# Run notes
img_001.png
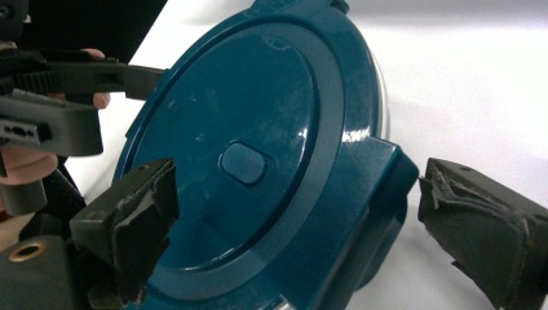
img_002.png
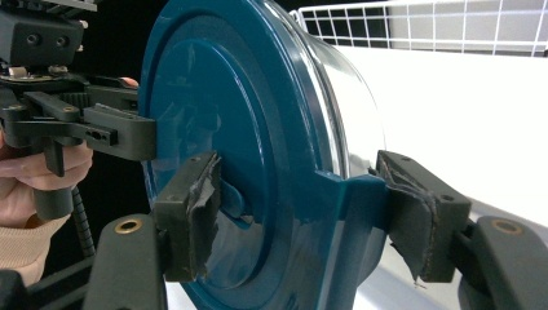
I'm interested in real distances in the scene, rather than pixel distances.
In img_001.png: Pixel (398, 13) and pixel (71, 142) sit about 7.4 inches from each other.
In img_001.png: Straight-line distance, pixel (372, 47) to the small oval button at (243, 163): 4.9 inches.
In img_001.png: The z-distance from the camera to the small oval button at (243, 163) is 3.9 inches.
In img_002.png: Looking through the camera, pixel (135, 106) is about 8.2 inches away.
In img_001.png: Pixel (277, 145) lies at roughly 3.7 inches from the camera.
